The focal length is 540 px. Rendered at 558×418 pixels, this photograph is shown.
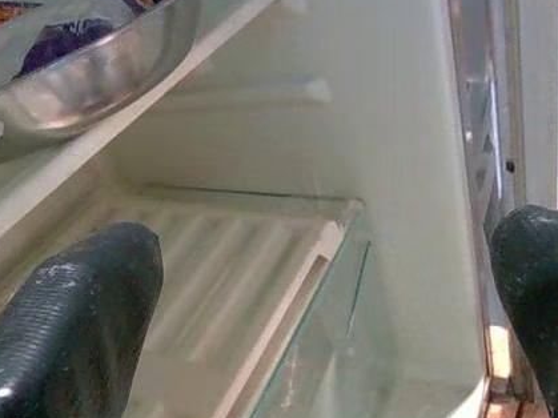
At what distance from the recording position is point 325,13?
331 mm

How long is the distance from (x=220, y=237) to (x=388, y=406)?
0.250 metres

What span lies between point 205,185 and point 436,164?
210 millimetres

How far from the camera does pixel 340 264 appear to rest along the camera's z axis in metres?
0.388

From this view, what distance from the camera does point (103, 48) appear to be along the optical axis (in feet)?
0.626

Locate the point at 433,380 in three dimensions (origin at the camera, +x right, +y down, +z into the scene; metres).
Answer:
(0.151, 0.168, 0.519)

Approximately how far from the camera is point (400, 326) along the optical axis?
1.627 ft

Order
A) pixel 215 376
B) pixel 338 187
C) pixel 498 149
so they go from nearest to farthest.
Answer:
pixel 215 376 < pixel 498 149 < pixel 338 187

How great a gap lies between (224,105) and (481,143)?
19.0cm

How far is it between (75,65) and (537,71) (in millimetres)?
245

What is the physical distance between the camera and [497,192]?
1.214 ft

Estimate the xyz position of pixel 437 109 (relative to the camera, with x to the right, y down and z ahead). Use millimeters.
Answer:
(101, -63, 343)

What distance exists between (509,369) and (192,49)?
414mm

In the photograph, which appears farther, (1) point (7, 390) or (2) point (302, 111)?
(2) point (302, 111)

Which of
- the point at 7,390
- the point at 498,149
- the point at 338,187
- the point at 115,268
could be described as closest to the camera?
the point at 7,390

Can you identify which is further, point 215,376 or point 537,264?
point 215,376

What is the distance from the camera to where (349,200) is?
0.420 metres

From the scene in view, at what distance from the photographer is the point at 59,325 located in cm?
6.4

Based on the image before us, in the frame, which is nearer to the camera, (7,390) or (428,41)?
(7,390)

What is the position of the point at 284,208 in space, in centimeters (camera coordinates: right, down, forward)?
(0.4, 0.0, 41.1)

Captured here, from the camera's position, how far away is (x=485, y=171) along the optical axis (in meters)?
0.365

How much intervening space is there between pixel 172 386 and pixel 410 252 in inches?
8.72

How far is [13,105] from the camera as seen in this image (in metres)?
0.179
